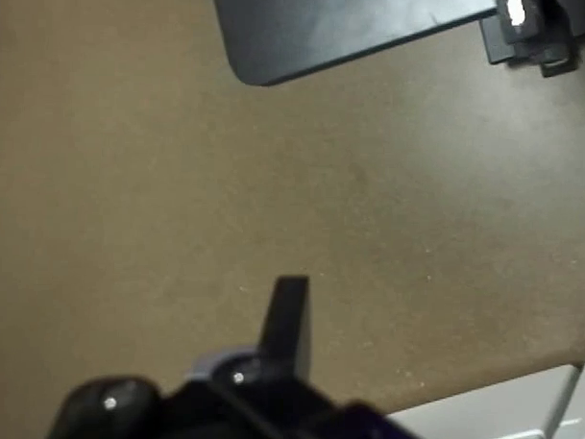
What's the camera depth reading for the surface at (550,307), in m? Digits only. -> 1.1
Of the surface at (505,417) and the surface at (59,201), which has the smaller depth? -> surface at (505,417)
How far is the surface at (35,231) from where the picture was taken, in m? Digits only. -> 1.7
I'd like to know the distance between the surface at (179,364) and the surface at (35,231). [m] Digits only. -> 0.5
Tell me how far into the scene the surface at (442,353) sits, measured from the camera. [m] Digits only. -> 1.2
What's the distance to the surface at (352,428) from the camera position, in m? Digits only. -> 0.1
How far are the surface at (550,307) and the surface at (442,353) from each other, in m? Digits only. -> 0.2
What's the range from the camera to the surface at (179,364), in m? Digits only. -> 1.5
